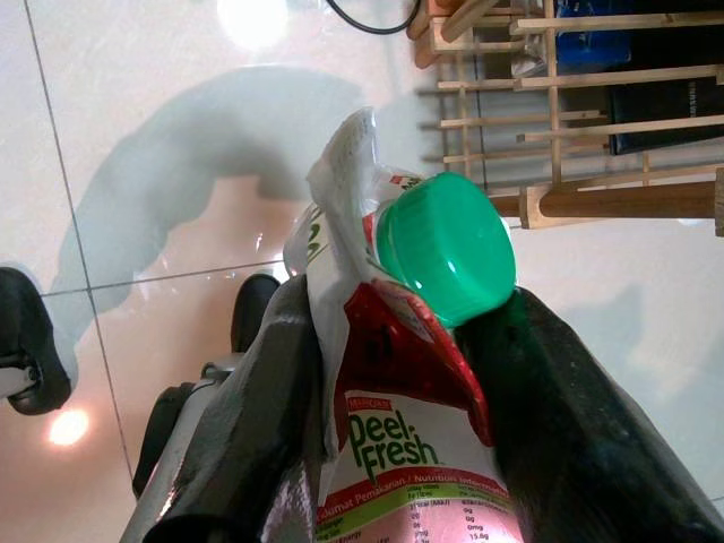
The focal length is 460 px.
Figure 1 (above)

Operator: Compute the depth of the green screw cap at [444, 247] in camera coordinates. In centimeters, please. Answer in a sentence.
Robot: The green screw cap at [444, 247] has a depth from the camera of 7.1 centimetres.
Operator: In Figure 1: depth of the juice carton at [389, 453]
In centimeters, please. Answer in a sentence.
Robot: The range from the camera to the juice carton at [389, 453] is 8.8 centimetres.
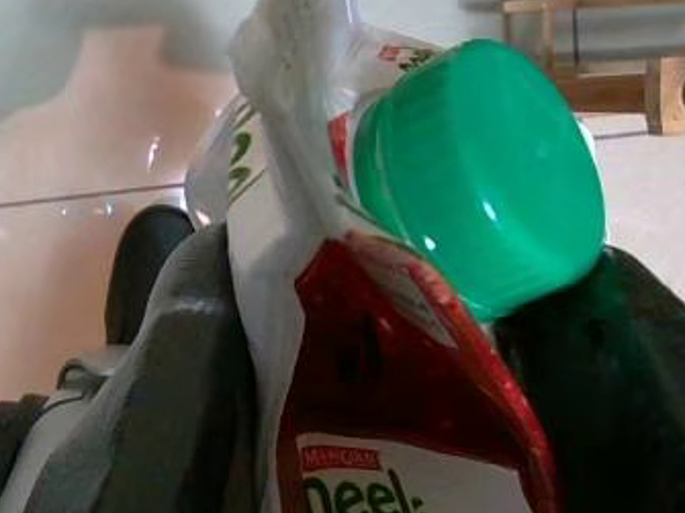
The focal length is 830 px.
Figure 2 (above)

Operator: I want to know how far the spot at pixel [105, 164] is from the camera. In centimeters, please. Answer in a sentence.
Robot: As far as I can tell, the spot at pixel [105, 164] is 61.6 centimetres from the camera.
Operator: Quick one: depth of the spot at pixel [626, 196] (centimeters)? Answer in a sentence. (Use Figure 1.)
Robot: Looking through the camera, the spot at pixel [626, 196] is about 34.0 centimetres away.
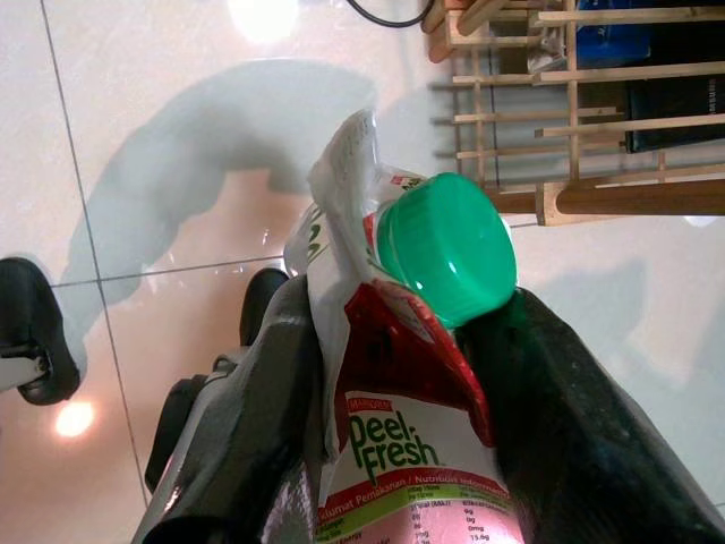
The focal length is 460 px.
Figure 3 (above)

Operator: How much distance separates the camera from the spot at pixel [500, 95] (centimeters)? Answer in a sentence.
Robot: As far as I can tell, the spot at pixel [500, 95] is 63.8 centimetres from the camera.
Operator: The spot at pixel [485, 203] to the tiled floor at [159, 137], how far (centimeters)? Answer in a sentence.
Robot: The real-world distance between the spot at pixel [485, 203] and the tiled floor at [159, 137] is approximately 60.1 centimetres.
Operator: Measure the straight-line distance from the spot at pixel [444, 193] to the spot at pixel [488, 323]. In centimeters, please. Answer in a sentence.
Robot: From the spot at pixel [444, 193] to the spot at pixel [488, 323] it is 2.3 centimetres.
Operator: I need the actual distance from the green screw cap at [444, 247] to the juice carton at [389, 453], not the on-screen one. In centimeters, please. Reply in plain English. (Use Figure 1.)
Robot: Straight-line distance, the green screw cap at [444, 247] to the juice carton at [389, 453]: 4.3 centimetres.
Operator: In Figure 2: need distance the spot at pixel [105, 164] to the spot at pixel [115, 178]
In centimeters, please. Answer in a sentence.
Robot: The distance separating the spot at pixel [105, 164] and the spot at pixel [115, 178] is roughly 1.3 centimetres.
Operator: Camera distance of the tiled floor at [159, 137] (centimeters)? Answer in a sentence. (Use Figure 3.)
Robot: Along the camera's viewing axis, the tiled floor at [159, 137] is 58.7 centimetres out.
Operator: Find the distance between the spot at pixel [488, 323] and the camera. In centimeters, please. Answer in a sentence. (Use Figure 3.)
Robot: The spot at pixel [488, 323] has a depth from the camera of 7.7 centimetres.
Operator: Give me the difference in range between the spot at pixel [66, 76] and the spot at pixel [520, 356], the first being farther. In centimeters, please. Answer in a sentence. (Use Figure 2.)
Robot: Seen from the camera, the spot at pixel [66, 76] lies further off than the spot at pixel [520, 356] by about 51.4 centimetres.
